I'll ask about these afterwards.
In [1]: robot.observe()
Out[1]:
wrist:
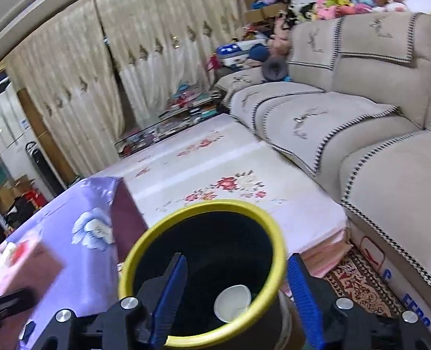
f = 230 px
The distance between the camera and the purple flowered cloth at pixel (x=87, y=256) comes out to 29.1 centimetres.
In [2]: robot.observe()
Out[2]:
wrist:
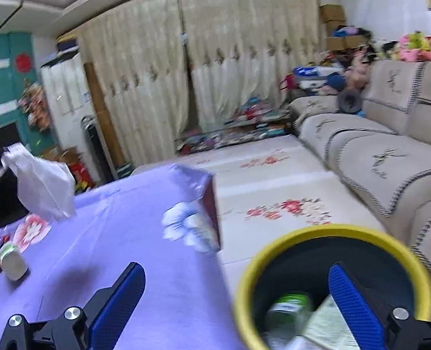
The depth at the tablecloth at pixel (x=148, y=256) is 26.8 centimetres.
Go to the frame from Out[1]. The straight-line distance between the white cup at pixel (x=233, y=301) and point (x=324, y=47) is 169.8 centimetres.
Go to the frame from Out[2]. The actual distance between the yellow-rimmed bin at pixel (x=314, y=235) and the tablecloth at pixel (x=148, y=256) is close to 22.8 centimetres.
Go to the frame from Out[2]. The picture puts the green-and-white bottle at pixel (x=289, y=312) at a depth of 25.2 centimetres.
